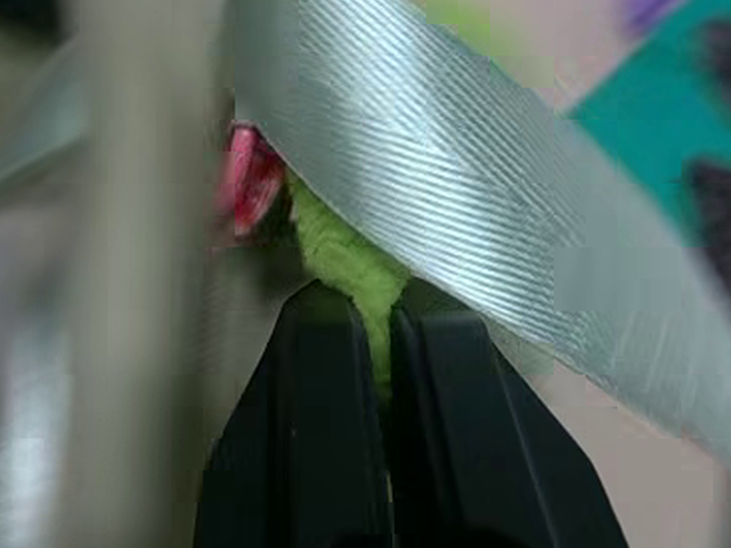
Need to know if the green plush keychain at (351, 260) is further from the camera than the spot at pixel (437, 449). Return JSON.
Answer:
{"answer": true}
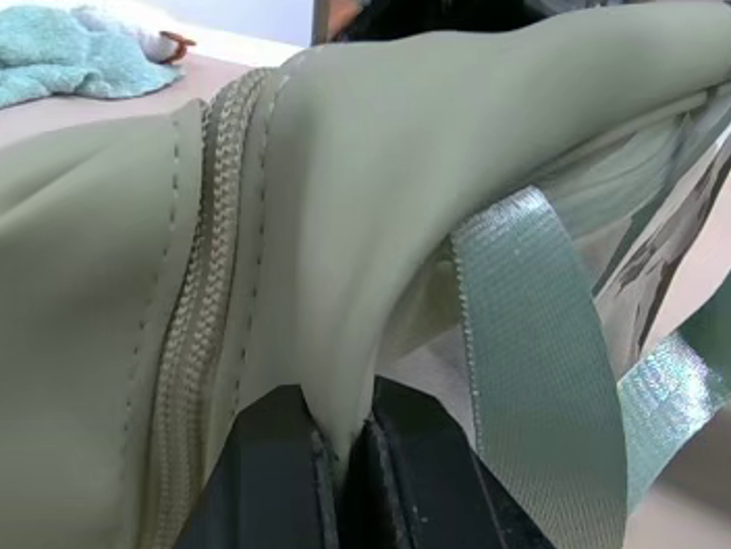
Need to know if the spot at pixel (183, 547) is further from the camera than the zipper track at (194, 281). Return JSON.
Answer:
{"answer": false}
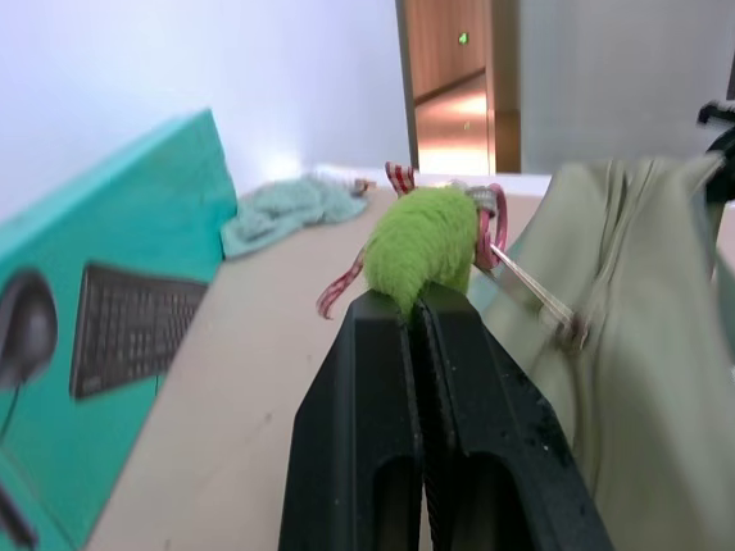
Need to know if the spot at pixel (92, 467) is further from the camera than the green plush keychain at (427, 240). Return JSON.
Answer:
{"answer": true}
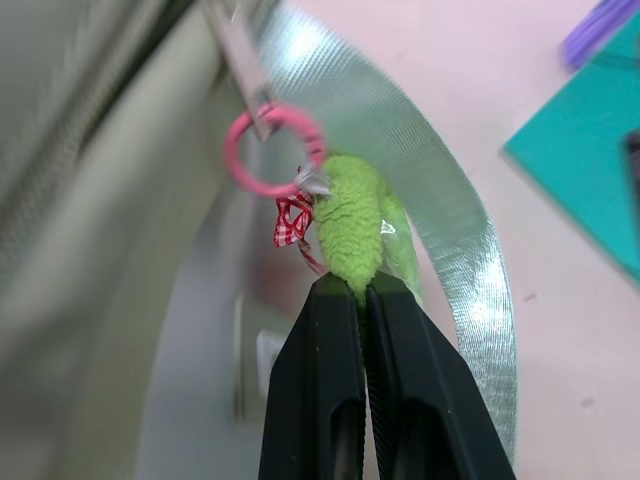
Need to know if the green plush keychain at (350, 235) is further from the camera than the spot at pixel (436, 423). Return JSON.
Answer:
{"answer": true}
